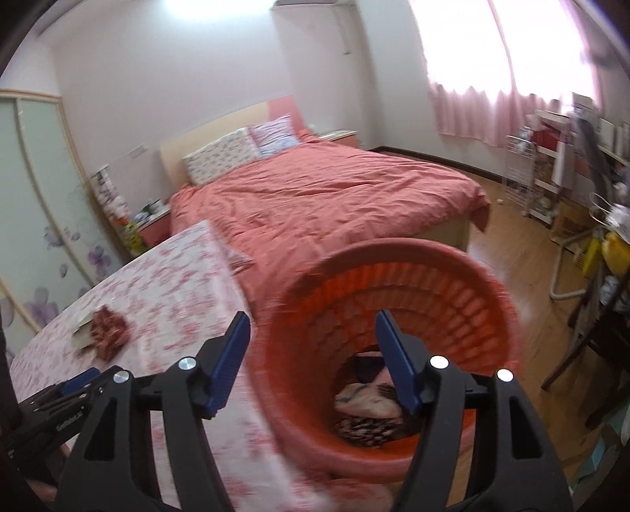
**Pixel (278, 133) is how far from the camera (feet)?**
7

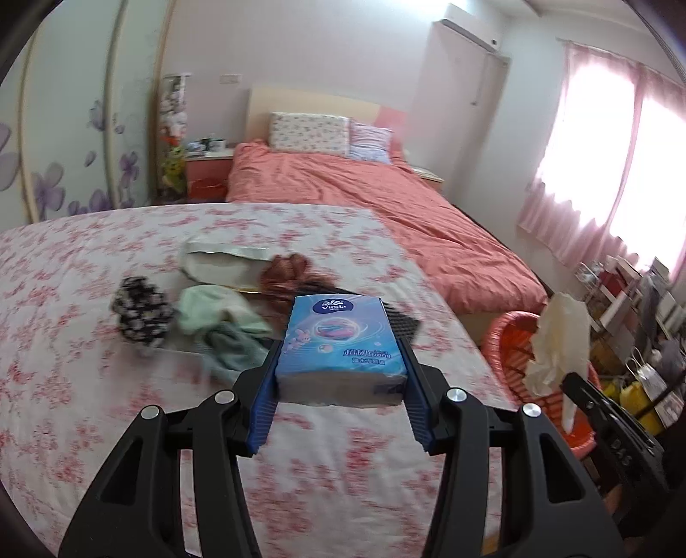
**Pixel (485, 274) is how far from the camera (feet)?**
3

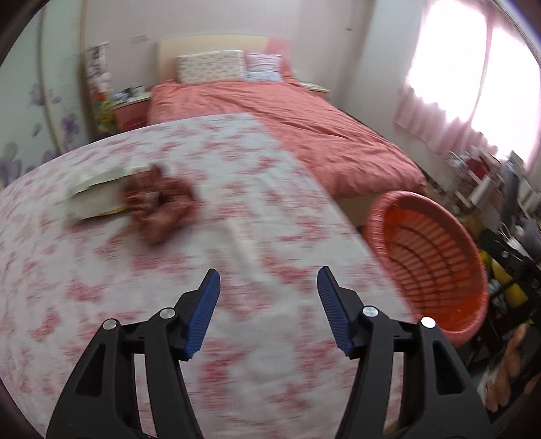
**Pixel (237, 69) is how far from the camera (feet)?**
6

